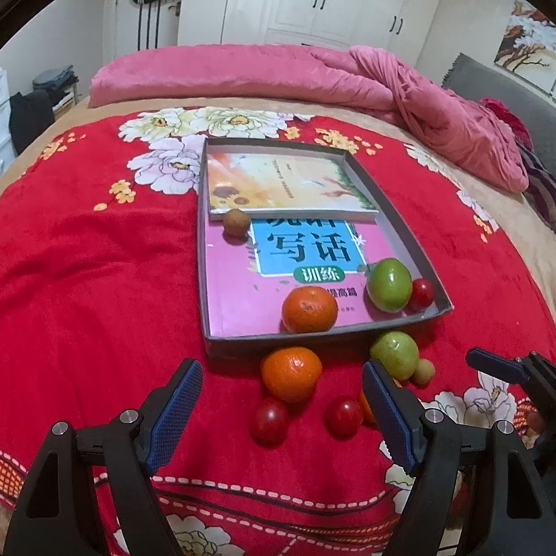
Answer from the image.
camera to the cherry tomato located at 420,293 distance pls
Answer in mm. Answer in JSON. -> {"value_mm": 224}
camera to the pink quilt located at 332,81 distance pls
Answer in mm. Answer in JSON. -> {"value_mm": 562}
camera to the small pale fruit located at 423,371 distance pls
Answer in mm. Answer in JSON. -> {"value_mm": 202}
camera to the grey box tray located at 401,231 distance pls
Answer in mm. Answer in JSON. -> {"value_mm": 285}
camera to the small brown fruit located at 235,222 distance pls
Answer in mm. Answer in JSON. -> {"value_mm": 234}
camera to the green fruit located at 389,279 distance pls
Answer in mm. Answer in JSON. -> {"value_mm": 215}
